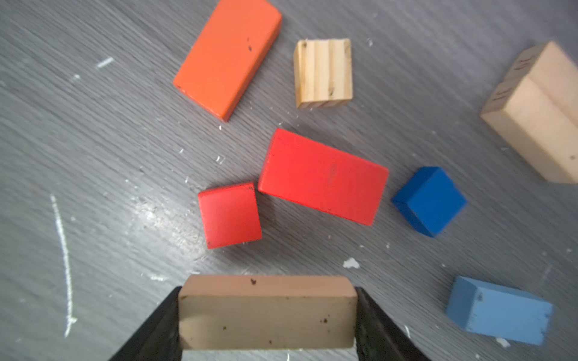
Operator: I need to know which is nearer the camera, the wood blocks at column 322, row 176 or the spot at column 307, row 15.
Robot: the wood blocks at column 322, row 176
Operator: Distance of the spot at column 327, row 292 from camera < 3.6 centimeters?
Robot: no
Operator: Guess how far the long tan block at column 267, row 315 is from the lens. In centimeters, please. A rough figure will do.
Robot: about 8 centimeters
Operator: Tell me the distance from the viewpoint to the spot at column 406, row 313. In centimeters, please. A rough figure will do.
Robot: about 14 centimeters
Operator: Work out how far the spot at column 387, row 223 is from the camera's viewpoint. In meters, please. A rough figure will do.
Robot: about 0.13 meters
